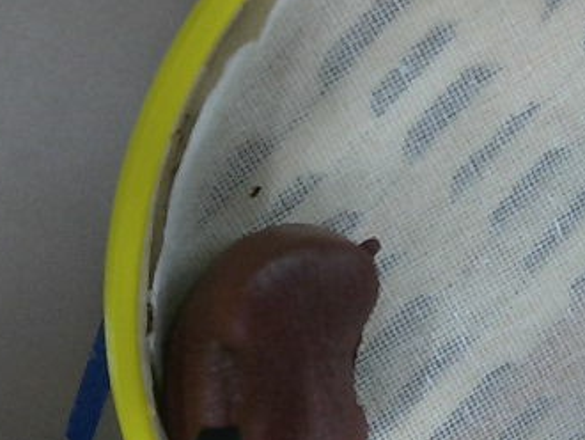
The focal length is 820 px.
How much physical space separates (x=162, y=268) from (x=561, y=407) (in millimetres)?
107

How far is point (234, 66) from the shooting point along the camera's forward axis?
184 millimetres

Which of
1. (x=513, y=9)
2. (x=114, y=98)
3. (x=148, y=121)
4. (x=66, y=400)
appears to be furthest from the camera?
(x=66, y=400)

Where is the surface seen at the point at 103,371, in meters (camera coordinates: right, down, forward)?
(-0.066, 0.053, 0.309)

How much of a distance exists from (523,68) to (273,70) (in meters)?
0.06

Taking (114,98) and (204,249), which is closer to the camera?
(204,249)

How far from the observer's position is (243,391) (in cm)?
17.1

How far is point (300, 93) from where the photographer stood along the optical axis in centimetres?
19.6

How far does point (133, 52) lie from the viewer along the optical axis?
0.29m

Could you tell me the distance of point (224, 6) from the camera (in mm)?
163

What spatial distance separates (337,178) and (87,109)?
125mm

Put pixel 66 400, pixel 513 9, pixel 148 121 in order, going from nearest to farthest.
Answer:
pixel 148 121, pixel 513 9, pixel 66 400

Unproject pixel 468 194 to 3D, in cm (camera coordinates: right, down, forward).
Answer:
(4.4, -0.6, 20.1)

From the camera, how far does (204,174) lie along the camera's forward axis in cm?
19.1

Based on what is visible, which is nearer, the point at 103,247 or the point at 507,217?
the point at 507,217

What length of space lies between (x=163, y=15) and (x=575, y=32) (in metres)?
0.15

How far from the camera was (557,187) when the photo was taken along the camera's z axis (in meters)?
0.20

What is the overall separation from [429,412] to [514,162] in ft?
0.22

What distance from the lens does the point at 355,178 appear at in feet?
0.66

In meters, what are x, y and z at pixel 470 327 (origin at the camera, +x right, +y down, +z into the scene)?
(0.045, 0.027, 0.207)

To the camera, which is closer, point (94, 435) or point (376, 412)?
point (376, 412)

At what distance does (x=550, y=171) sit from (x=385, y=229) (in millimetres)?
44

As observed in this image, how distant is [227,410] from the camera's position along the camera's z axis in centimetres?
17.1
